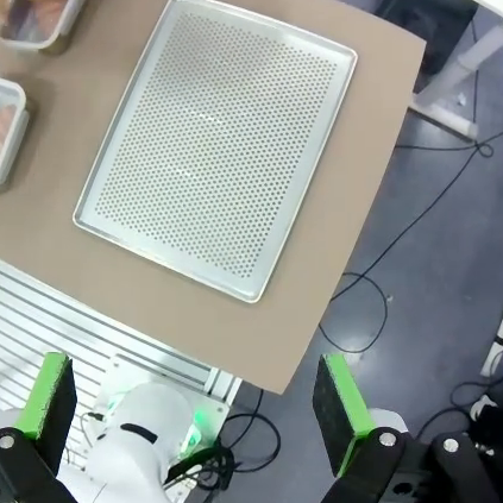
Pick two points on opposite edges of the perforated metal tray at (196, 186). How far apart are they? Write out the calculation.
True size: about 30.9 cm
Edge pixels: (121, 100), (310, 180)
Size in pixels = sqrt((310 - 121)^2 + (180 - 100)^2) = 205 px
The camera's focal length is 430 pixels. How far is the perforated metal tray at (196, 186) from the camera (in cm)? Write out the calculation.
Depth = focal length * true size / size in pixels = 430 * 30.9 / 205 = 64.8 cm
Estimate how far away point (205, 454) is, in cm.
69.8
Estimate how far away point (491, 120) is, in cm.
133.6
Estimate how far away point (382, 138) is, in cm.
58.2
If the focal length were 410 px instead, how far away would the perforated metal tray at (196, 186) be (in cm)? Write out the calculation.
Depth = focal length * true size / size in pixels = 410 * 30.9 / 205 = 61.8 cm
